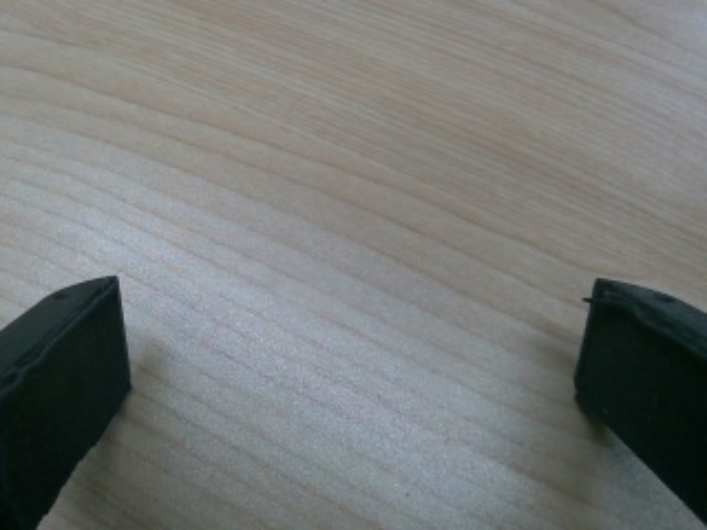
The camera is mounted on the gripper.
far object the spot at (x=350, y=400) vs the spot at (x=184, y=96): The spot at (x=184, y=96).
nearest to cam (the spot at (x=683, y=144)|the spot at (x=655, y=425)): The spot at (x=655, y=425).
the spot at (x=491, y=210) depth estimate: 12.3 cm.
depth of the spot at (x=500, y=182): 12.7 cm.
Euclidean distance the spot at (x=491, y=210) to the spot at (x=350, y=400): 5.9 cm.
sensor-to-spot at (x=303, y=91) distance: 13.5 cm.
